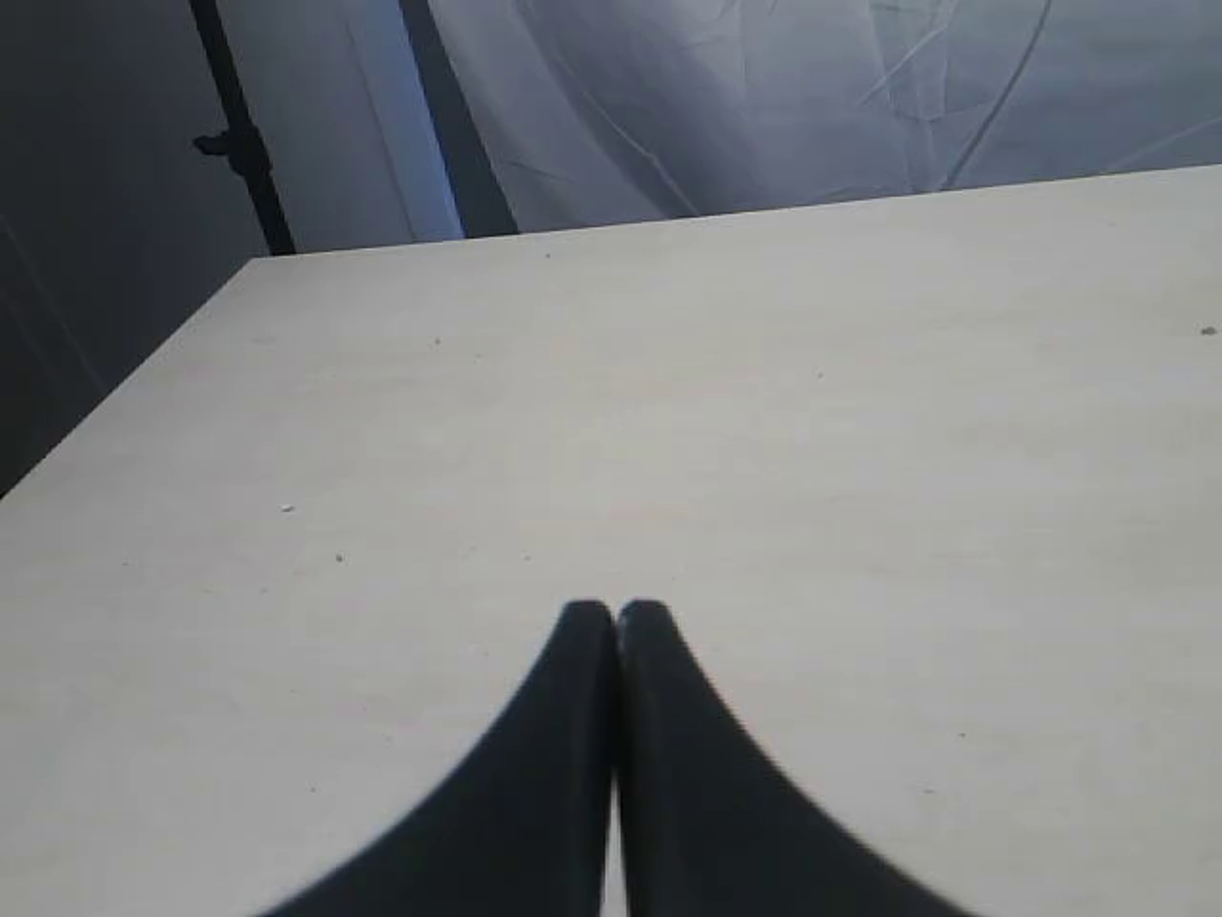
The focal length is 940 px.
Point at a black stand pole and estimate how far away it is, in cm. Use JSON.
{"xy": [239, 142], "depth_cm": 79.9}
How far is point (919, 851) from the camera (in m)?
0.27
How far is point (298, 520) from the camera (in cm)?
45.1
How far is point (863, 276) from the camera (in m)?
0.56
